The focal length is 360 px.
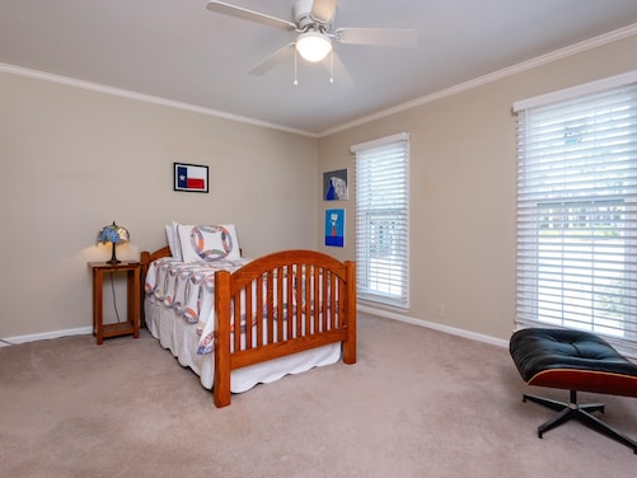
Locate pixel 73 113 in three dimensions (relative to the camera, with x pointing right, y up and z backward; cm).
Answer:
(-229, 118, -332)

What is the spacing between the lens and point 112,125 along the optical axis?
11.5 ft

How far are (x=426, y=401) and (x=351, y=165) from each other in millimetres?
3070

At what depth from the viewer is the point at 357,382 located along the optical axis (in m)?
2.41

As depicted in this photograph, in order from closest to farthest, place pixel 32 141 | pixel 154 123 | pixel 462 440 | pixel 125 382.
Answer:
pixel 462 440 < pixel 125 382 < pixel 32 141 < pixel 154 123

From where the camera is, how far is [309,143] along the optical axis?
502 centimetres

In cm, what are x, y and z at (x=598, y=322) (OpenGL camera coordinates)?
(201, -59, -256)

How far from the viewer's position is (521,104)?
2867 mm

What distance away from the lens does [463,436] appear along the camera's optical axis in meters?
1.79

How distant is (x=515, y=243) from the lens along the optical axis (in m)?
2.99

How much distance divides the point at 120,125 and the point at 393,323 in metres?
3.48

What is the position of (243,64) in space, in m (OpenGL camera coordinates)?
(-0.62, 1.46, -2.92)

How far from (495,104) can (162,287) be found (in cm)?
339

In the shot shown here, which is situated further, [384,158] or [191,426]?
[384,158]

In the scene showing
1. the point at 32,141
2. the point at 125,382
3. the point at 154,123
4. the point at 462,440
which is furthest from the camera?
the point at 154,123

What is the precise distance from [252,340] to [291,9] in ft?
6.86

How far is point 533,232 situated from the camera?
2889 millimetres

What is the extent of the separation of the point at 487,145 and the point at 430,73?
0.82m

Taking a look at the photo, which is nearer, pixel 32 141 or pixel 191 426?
pixel 191 426

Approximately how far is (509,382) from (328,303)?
4.32 feet

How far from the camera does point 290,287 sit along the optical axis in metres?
2.44

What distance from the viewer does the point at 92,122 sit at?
11.2 feet

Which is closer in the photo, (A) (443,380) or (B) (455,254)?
(A) (443,380)
